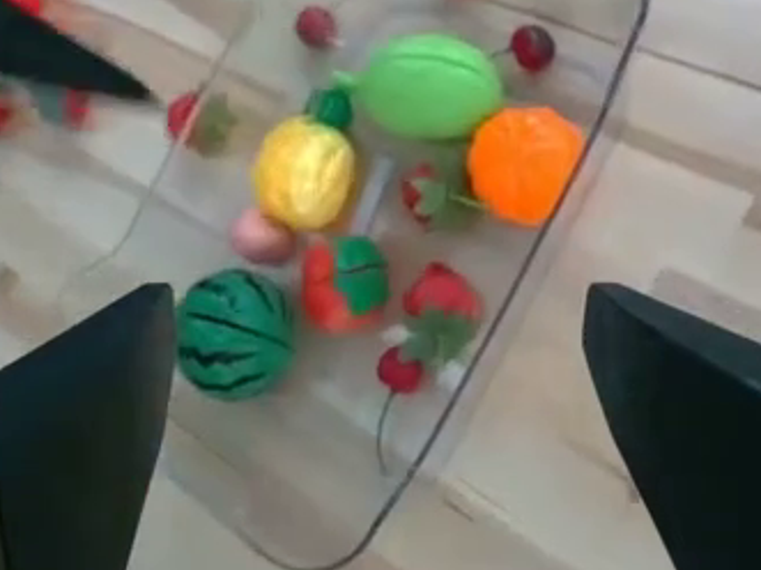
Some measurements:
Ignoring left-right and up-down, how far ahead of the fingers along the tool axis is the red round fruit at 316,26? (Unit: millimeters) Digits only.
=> 319
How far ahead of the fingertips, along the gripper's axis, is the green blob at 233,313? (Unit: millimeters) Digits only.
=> 202
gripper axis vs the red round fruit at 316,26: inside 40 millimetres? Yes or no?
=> yes
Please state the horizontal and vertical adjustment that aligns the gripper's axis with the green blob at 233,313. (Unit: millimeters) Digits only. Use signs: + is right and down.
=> (-54, 117)
